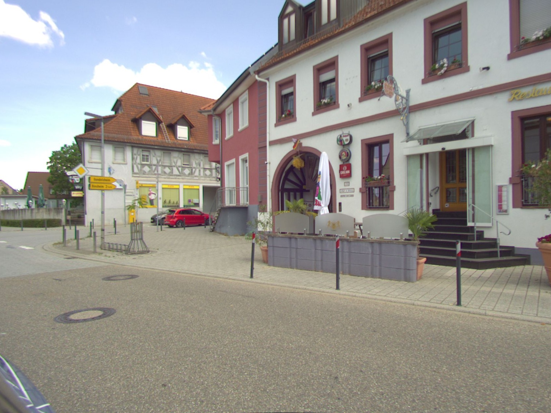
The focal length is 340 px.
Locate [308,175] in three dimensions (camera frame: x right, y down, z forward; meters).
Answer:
(1.40, -1.27, 14.47)

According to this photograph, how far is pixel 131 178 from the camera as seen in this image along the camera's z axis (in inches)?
1266

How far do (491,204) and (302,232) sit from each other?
5.28m

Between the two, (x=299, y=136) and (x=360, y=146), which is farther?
(x=299, y=136)

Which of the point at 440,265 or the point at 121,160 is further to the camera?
the point at 121,160

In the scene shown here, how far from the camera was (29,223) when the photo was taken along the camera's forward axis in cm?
3043

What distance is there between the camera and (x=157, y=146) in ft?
109

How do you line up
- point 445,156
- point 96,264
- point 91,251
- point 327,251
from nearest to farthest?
point 327,251
point 96,264
point 445,156
point 91,251

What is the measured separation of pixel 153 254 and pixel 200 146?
26229 millimetres

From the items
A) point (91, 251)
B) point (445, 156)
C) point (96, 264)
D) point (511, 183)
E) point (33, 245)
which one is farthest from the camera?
point (33, 245)

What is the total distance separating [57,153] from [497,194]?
79005 millimetres

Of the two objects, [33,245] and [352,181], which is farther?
[33,245]

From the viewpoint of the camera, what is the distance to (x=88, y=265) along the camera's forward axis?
9.83 meters

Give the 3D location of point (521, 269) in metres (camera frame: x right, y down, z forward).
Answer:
(5.62, 1.41, 7.68)

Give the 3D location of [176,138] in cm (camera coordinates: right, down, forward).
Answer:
(-1014, -681, 3550)

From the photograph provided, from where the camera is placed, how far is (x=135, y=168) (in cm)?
3251

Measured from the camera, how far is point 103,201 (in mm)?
30734

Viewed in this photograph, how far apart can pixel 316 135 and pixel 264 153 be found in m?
3.25

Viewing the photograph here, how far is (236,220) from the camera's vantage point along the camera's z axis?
1763cm

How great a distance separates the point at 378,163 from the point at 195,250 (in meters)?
7.18

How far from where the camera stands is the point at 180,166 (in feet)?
115

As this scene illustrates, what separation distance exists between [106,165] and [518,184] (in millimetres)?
30931

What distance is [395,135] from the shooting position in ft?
36.8
